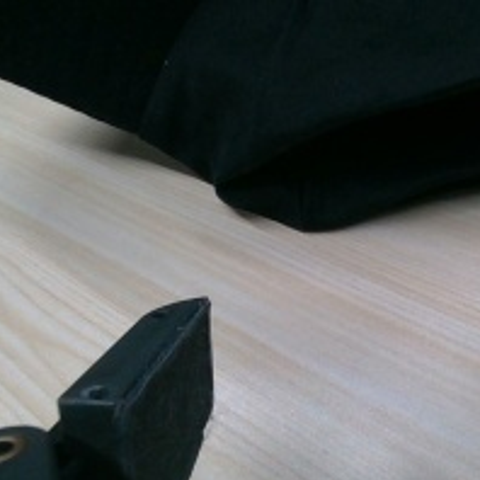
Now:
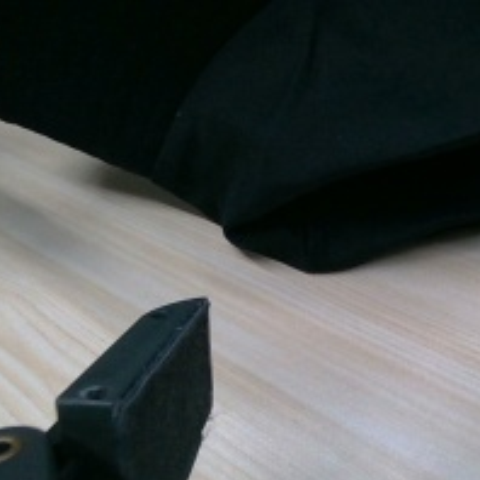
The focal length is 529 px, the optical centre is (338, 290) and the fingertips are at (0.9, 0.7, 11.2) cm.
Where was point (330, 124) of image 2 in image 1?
[327, 70]
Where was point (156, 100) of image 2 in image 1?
[142, 49]
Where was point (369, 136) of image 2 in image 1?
[368, 82]
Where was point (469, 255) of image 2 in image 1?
[471, 213]
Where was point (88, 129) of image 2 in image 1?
[71, 81]
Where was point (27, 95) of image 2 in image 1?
[6, 43]
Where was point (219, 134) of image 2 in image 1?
[209, 82]
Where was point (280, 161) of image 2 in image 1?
[273, 110]
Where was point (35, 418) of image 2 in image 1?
[19, 380]
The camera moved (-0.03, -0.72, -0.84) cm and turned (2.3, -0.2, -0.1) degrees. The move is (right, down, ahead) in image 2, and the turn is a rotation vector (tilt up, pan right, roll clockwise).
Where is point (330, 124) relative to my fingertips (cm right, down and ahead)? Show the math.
Match in image 1: (327, 70)
Lens distortion: small
Without the rotation = (327, 70) rotated by (-2.3, 0.2, 0.1) degrees = (329, 95)
Parallax in y = 95 - 124 = -29 px
Pixels from centre = 95 - 290 = -195 px
Depth = (focal length · move down - pixels from centre · move ahead) / parallax = (529 · (-0.72) - (-195) · (-0.84)) / (-29) = (-380.88 - 163.8) / (-29) = -544.68 / (-29) = 18.8 cm
Right of the camera = (x - centre x) · depth / focal length = (330 - 338) · 18.8 / 529 = -0.3 cm
Down from the camera = (y - centre y) · depth / focal length = (124 - 290) · 18.8 / 529 = -5.9 cm
From the fingertips = (right, down, depth) - fingertips = (-0.3, -5.9, 18.8) - (0.9, 0.7, 11.2) = (-1.2, -6.6, 7.6) cm
Is that point where the fingertips would close? no
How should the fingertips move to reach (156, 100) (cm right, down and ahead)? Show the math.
Match in image 1: (142, 49)
Lens distortion: small
Without the rotation = (142, 49) rotated by (-2.3, 0.2, 0.1) degrees = (148, 74)
Parallax in y = 74 - 100 = -26 px
Pixels from centre = 74 - 290 = -216 px
Depth = (focal length · move down - pixels from centre · move ahead) / parallax = (529 · (-0.72) - (-216) · (-0.84)) / (-26) = (-380.88 - 181.44) / (-26) = -562.32 / (-26) = 21.6 cm
Right of the camera = (x - centre x) · depth / focal length = (156 - 338) · 21.6 / 529 = -7.4 cm
Down from the camera = (y - centre y) · depth / focal length = (100 - 290) · 21.6 / 529 = -7.8 cm
From the fingertips = (right, down, depth) - fingertips = (-7.4, -7.8, 21.6) - (0.9, 0.7, 11.2) = (-8.3, -8.5, 10.4) cm
Is that point where the fingertips would close? no
